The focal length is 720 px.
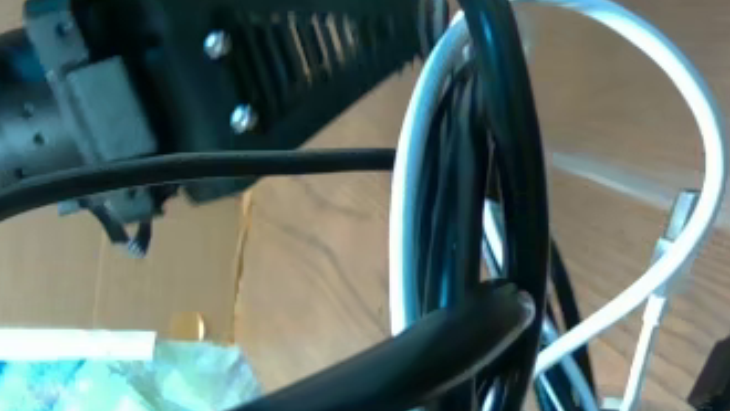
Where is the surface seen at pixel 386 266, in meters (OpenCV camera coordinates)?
(0.018, 0.048, 0.562)

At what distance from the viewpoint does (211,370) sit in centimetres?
107.0

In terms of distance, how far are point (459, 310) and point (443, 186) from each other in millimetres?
19

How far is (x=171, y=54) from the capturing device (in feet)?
0.635

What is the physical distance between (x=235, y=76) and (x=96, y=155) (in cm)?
4.3

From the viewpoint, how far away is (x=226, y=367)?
3.522ft

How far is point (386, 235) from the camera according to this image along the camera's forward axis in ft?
1.862

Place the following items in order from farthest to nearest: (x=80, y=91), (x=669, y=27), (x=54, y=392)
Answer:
1. (x=54, y=392)
2. (x=669, y=27)
3. (x=80, y=91)

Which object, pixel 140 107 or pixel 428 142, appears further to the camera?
pixel 140 107

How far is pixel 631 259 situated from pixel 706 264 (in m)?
0.042

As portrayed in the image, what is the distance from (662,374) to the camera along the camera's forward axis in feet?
0.921

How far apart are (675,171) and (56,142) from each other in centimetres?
22.8

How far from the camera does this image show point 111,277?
37.78 inches

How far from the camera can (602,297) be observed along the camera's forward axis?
0.320m

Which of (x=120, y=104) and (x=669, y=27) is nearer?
(x=120, y=104)

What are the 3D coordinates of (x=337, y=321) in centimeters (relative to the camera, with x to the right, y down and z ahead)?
(-2.3, 10.5, 65.2)

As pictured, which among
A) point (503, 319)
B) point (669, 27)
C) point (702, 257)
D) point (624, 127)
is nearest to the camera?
point (503, 319)

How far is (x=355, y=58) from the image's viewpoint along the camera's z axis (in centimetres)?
20.3

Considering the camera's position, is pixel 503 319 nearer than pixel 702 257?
Yes

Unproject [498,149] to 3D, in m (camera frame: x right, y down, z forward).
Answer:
(0.016, -0.007, 0.083)

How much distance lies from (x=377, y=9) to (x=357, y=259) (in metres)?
0.433

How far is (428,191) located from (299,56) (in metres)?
0.122

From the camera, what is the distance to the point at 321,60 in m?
0.202
